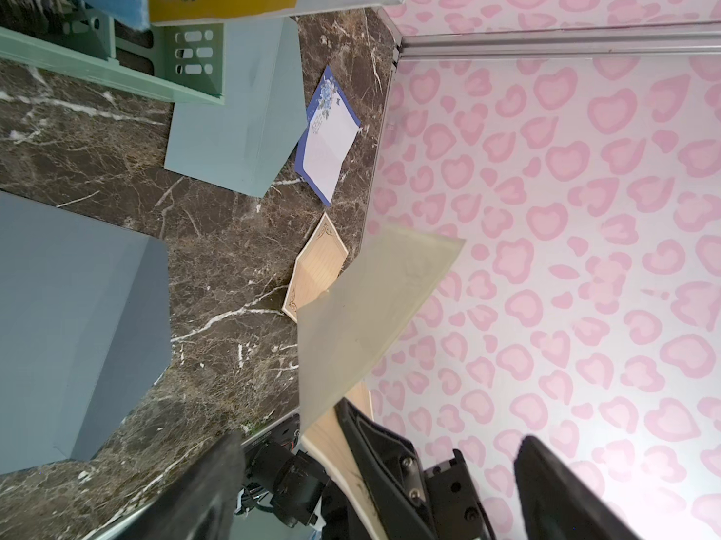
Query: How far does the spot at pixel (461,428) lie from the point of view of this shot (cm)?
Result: Approximately 73.5 centimetres.
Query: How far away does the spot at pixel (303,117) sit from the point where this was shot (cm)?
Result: Approximately 46.2 centimetres.
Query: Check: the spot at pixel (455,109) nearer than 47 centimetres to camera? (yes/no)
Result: No.
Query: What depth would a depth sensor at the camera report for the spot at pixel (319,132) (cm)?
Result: Approximately 52.2 centimetres.
